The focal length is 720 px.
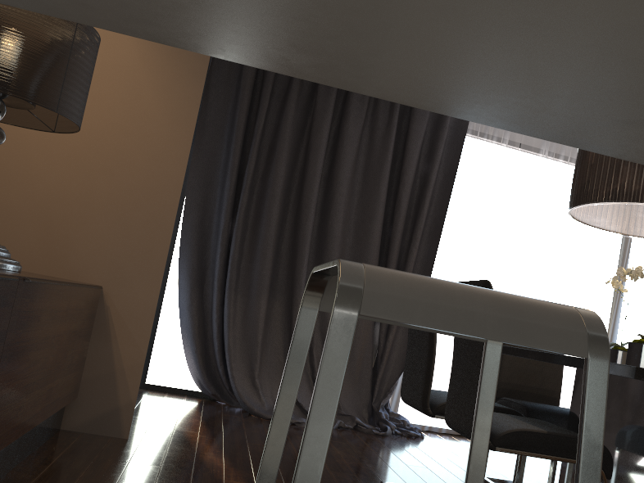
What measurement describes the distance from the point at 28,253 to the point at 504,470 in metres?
3.05

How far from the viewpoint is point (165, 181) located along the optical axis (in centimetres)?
357

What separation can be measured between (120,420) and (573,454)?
6.86 ft

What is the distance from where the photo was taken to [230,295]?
5.09 m

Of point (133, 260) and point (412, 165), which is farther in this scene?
point (412, 165)

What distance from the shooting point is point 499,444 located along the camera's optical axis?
2379 millimetres

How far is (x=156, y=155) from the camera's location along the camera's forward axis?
358 cm

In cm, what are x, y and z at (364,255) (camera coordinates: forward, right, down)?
(542, 32, 11)

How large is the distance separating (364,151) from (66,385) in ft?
10.1

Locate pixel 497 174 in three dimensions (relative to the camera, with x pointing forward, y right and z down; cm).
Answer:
(594, 147, -56)

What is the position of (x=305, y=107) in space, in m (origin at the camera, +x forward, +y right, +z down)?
(5.42, -0.12, -1.00)

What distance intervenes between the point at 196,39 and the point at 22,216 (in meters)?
3.06

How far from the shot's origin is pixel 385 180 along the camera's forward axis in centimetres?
546

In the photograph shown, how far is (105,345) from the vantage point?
3472mm

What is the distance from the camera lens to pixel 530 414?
3.60 m

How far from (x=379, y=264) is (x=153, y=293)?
2.44 m

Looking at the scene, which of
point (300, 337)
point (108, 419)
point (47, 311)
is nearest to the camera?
point (300, 337)

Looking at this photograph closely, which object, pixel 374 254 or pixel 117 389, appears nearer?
pixel 117 389

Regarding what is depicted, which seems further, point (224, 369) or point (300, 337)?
point (224, 369)

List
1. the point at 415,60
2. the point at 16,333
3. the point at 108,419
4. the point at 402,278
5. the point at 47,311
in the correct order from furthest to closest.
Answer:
1. the point at 108,419
2. the point at 47,311
3. the point at 16,333
4. the point at 402,278
5. the point at 415,60

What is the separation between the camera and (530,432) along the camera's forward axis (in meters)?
2.40

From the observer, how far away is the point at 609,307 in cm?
610

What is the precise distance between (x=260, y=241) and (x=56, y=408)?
2.36m
